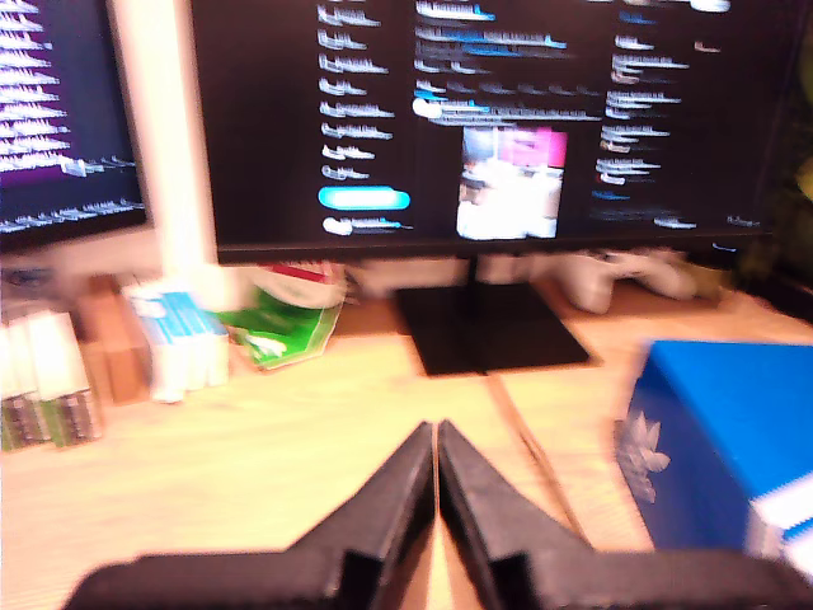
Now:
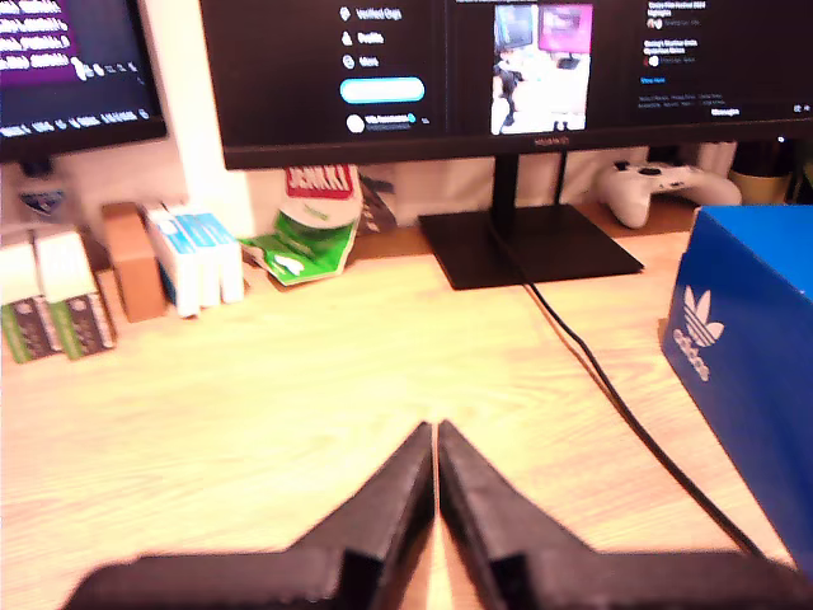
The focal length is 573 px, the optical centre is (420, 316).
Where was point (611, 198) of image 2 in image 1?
[573, 282]
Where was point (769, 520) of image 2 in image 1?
out of view
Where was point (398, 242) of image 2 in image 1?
[372, 317]
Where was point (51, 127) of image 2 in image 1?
[49, 221]
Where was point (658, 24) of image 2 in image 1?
[621, 150]
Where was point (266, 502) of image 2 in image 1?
out of view
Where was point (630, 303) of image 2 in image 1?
[587, 400]
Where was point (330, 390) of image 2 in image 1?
[310, 493]
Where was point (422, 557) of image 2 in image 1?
on the gripper
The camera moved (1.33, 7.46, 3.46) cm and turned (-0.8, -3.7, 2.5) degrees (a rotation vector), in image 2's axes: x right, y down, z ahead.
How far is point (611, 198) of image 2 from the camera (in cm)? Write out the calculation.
Same point in image 1: (573, 282)
Lens distortion: small
With the camera's turn undone = (573, 282) rotated by (0.8, 3.7, -2.5) degrees = (612, 266)
Disparity in y = 266 - 198 = 68 px
Pixels from centre = 266 - 316 = -50 px
Depth = (focal length * move down - pixels from centre * move ahead) / disparity = (573 * 7.46 - (-50) * 3.46) / 68 = (4274.58 - (-173)) / 68 = 4447.58 / 68 = 65.4 cm
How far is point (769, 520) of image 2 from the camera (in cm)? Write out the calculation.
Same point in image 1: out of view, so can't triangulate
Depth by eye: about 28.9 cm
